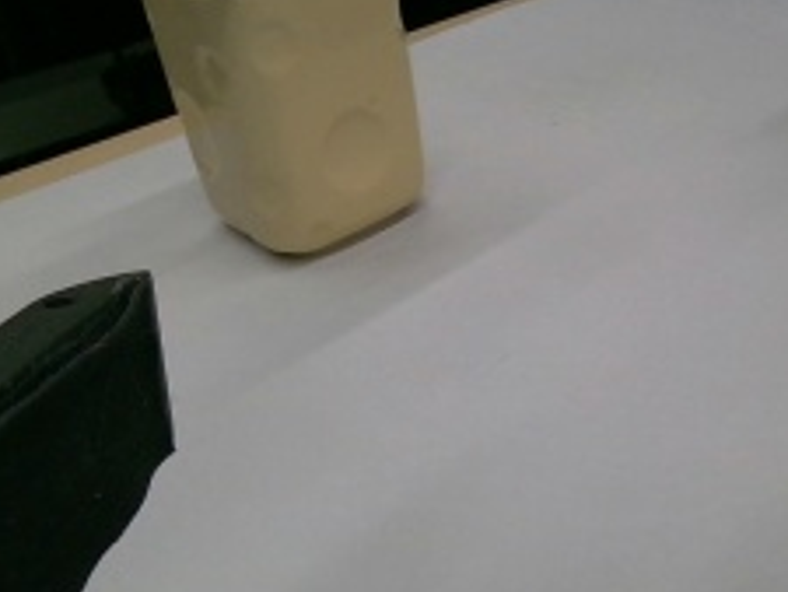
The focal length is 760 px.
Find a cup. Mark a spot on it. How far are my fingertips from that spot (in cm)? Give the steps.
Where the fingertips would meet: at (551, 311), depth ≈ 11.2 cm
Cup: at (285, 57), depth ≈ 27.4 cm
Ahead = object depth - fingertip depth = 27.4 - 11.2 = 16.2 cm
Right of the fingertips ≈ -8.1 cm
Down from the fingertips ≈ -8.9 cm
Distance = √(ahead² + right² + down²) = √(16.2² + (-8.1)² + (-8.9)²) = 20.2 cm
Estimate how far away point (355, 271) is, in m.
0.313
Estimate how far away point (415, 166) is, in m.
0.334
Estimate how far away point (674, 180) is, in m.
0.359
